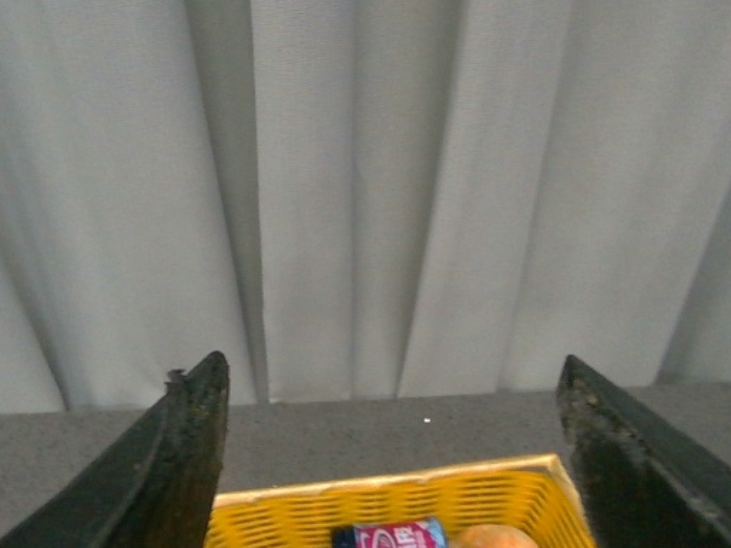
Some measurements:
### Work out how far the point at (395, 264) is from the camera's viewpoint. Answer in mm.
480 millimetres.

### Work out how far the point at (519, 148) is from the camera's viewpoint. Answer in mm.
413 millimetres.

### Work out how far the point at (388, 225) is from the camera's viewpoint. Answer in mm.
456 millimetres.

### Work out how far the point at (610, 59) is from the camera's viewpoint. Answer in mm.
402 millimetres.

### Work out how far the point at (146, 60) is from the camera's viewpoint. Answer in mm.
348 millimetres.

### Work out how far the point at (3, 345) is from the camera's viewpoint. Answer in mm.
475 millimetres.

